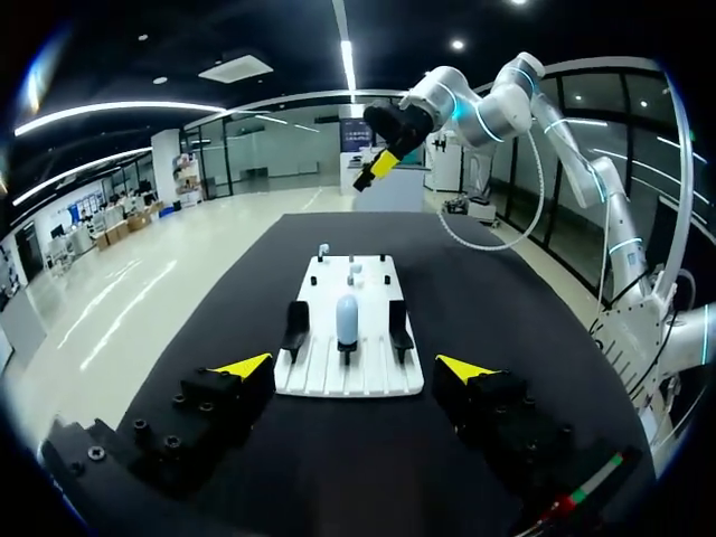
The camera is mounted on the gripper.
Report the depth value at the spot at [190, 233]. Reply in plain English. Roughly 2.87 meters.
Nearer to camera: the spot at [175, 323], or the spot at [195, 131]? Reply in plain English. Closer: the spot at [175, 323]
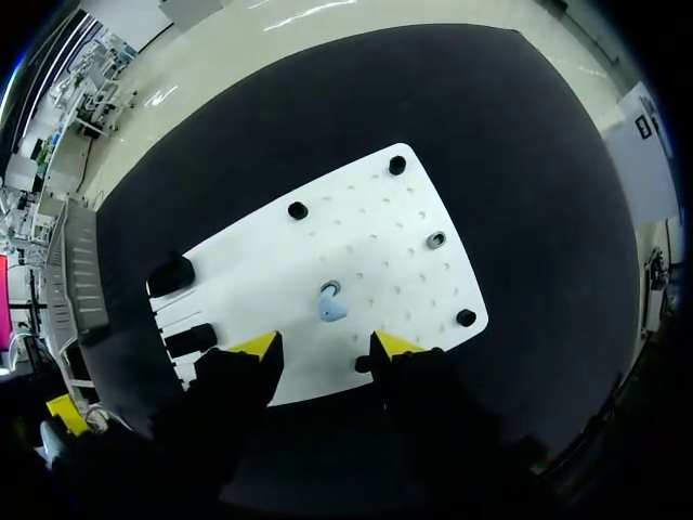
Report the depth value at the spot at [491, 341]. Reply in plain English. Roughly 0.14 meters.
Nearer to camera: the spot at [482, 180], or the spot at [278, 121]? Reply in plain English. Closer: the spot at [482, 180]
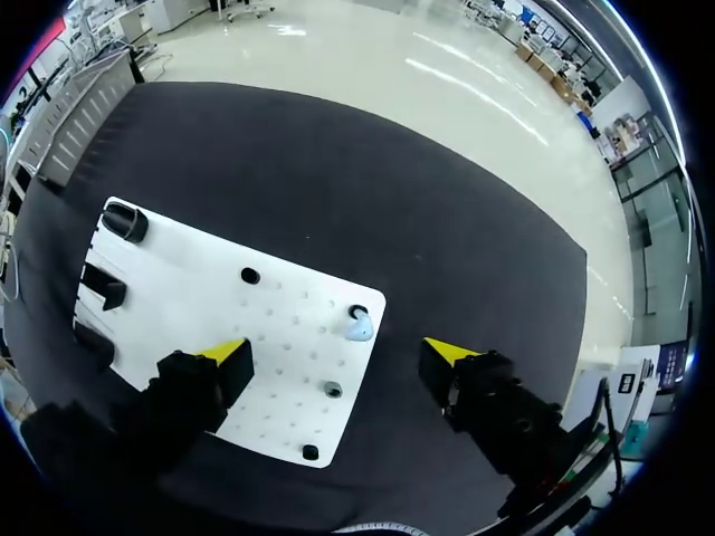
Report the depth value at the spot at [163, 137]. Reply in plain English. Roughly 0.18 meters.
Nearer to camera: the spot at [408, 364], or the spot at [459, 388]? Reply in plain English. Closer: the spot at [459, 388]
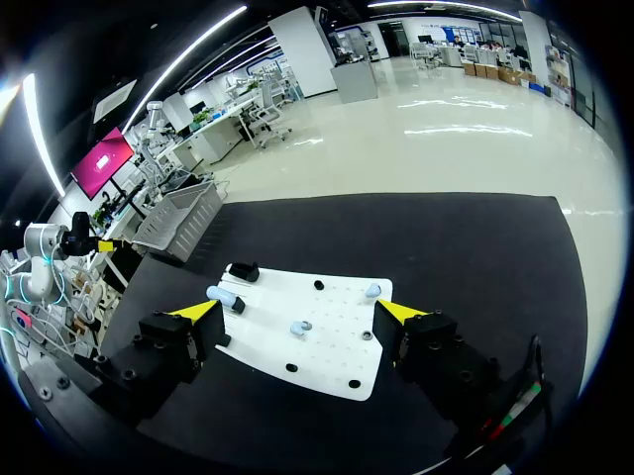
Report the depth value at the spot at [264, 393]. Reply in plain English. Roughly 0.21 meters.
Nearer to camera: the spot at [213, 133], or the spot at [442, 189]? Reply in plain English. Closer: the spot at [442, 189]
